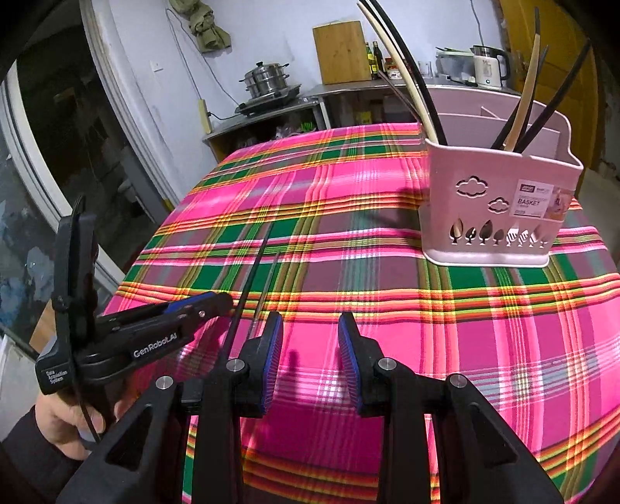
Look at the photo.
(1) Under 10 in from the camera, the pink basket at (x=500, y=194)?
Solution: yes
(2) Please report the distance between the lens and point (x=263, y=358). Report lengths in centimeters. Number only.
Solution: 8.6
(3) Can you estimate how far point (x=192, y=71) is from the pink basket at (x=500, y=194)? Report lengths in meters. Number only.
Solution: 1.680
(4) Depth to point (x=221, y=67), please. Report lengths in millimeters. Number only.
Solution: 1231
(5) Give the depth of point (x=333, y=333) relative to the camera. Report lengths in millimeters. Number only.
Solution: 182
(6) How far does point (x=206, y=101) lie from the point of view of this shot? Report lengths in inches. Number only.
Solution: 46.6
